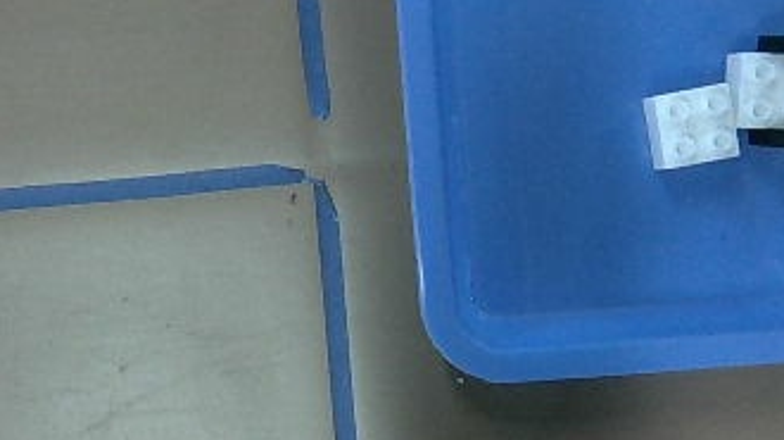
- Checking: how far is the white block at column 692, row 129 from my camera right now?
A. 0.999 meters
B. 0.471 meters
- B
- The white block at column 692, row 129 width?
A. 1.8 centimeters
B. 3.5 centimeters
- B
